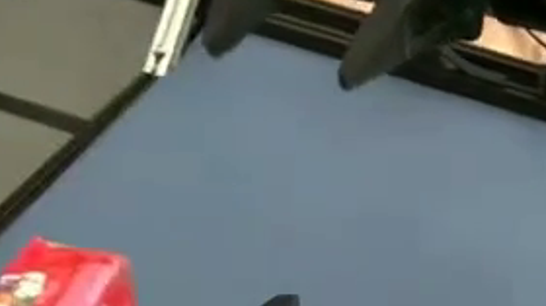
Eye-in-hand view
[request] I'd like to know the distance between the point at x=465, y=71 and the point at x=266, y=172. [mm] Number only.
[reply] 235
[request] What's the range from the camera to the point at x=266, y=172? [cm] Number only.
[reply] 52
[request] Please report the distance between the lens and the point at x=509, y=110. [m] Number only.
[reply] 0.61
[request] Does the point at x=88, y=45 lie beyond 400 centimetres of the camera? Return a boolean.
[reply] False
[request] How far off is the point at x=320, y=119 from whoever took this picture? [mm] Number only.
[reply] 573
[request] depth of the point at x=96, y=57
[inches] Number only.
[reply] 82
